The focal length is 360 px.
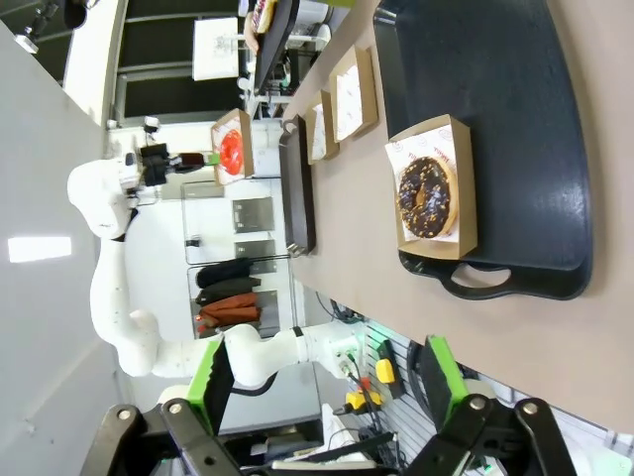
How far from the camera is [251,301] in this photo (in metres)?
4.035

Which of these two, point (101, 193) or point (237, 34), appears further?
point (237, 34)

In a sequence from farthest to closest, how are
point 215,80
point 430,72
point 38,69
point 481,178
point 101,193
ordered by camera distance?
1. point 215,80
2. point 38,69
3. point 101,193
4. point 430,72
5. point 481,178

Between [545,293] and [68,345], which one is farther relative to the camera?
[68,345]

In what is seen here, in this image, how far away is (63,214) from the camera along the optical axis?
2.669 metres

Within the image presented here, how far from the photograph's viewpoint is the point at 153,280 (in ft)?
13.015

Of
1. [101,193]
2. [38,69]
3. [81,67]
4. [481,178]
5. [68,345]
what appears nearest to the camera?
[481,178]

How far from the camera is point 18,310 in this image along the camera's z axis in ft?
5.848

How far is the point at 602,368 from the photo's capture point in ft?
0.685

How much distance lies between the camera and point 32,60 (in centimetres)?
181.7

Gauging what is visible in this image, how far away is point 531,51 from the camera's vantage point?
241 millimetres

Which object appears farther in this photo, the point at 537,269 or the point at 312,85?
the point at 312,85

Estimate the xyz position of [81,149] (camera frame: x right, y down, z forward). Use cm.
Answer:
(-243.0, -98.9, 305.1)

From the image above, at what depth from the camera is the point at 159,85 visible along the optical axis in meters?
4.043

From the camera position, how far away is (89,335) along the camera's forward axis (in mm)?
3008

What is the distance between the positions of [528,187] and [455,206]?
82 millimetres

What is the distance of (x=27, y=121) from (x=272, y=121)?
290.6 centimetres

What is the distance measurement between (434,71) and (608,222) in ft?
0.893

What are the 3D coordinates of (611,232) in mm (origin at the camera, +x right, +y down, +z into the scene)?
(216, -9, 201)

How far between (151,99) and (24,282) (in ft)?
9.845

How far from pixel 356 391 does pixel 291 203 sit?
2.008ft

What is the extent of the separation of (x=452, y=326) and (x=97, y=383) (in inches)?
145.85

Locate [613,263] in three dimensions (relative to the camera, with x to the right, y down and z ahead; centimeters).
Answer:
(21.9, 1.3, 20.1)
